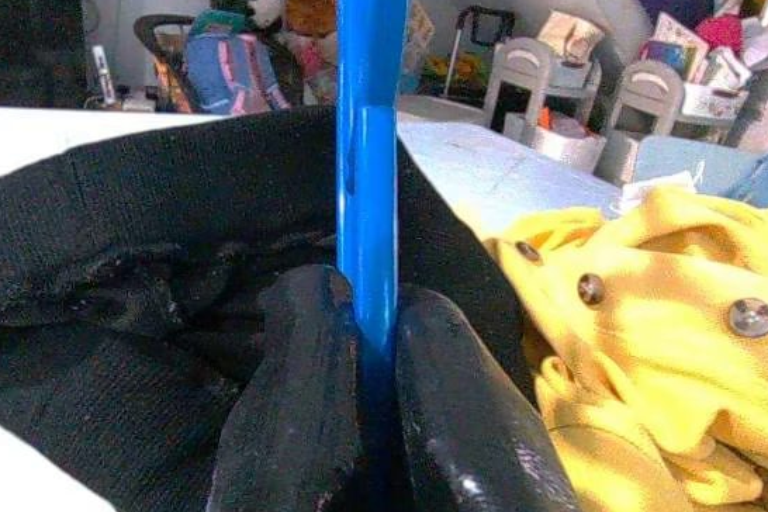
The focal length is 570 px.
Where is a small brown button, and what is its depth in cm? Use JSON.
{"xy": [750, 314], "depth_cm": 16.7}
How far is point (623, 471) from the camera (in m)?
0.140
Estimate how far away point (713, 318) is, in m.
0.171
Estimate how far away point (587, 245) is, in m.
0.216
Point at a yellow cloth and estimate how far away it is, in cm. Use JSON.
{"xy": [656, 398], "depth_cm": 16.4}
